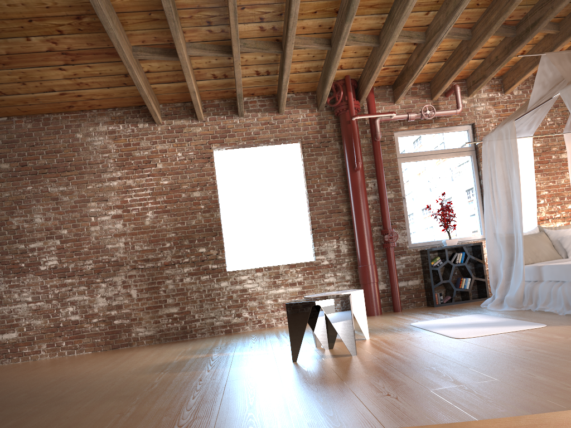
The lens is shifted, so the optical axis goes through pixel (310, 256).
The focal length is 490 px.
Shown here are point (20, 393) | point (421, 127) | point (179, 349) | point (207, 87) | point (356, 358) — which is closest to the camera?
point (356, 358)

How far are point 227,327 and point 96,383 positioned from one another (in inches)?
112

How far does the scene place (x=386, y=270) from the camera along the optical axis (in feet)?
24.0

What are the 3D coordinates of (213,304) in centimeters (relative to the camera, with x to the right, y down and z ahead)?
(-136, 67, 698)

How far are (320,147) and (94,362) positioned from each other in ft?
13.7

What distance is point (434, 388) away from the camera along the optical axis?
106 inches

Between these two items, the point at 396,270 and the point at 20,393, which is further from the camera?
the point at 396,270

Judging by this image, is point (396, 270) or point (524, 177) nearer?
point (524, 177)

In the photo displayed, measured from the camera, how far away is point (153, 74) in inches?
242

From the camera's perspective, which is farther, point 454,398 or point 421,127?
point 421,127

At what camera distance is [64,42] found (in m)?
5.21

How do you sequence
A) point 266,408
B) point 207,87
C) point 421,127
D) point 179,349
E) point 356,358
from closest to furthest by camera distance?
point 266,408, point 356,358, point 179,349, point 207,87, point 421,127

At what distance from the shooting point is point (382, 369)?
3324mm

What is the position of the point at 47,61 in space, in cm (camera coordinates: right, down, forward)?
(-296, -219, 553)

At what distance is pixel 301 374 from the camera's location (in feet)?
11.5

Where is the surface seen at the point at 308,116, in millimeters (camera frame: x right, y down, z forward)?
(-29, -2067, 7271)

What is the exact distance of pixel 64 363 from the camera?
5922 mm

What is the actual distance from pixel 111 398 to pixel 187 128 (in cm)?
458

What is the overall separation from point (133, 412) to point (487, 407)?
2.06 m

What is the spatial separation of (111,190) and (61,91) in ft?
4.61

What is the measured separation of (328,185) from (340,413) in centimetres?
515

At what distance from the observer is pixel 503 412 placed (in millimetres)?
2153

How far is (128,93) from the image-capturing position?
6.55m
